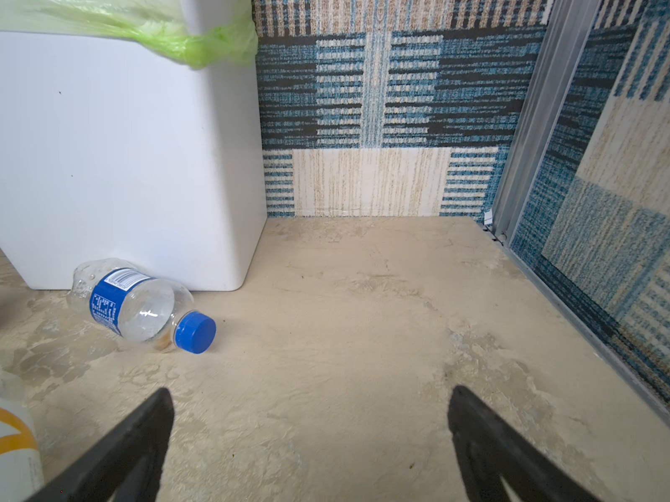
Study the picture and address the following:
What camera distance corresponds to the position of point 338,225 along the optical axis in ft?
1.527

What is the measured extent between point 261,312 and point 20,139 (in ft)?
0.844

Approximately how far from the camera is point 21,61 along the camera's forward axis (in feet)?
0.624

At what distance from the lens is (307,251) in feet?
1.307

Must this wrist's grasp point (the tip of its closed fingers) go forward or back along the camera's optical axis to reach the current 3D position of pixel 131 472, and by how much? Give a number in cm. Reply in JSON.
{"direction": "back", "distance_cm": 2.0}

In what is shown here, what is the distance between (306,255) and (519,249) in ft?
1.149

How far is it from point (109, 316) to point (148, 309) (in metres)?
0.033

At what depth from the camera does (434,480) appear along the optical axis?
7.44 inches

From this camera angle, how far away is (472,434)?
86mm

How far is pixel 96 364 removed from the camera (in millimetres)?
243

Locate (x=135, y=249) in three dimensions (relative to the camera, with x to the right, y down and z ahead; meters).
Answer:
(-0.212, -0.001, 0.283)

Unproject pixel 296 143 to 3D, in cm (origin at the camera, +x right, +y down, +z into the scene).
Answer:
(-6.4, -16.3, 45.2)

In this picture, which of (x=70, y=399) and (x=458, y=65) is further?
(x=458, y=65)

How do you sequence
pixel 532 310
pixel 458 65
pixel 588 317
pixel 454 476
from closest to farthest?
pixel 454 476, pixel 532 310, pixel 588 317, pixel 458 65

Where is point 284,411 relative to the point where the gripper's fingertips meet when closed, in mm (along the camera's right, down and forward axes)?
(-31, 67, 123)

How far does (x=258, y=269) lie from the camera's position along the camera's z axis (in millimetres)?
361

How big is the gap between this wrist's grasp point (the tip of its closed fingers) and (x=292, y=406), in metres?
0.145

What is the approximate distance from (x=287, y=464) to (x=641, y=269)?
375 millimetres

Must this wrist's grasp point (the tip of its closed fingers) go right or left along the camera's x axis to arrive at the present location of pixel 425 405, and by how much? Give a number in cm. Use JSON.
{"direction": "right", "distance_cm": 7.9}

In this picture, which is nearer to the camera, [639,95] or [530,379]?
[530,379]

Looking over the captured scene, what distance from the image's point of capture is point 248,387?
0.763ft

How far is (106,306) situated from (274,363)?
0.514 feet

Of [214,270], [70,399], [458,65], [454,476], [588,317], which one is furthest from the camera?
[458,65]

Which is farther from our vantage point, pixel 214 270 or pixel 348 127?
pixel 348 127

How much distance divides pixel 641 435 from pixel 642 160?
0.786 feet

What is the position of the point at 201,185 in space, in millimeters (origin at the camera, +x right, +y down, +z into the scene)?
(-123, -57, 248)

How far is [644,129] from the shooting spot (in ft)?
0.997
